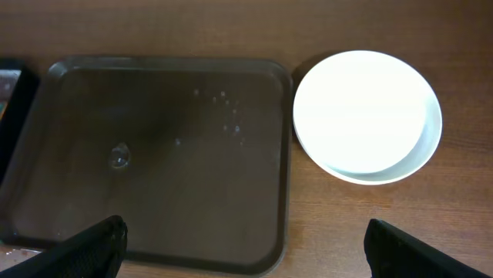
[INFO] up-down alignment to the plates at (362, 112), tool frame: 0.043 meters down
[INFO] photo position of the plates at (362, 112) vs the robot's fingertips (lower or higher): higher
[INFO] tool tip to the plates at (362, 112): 0.319 meters
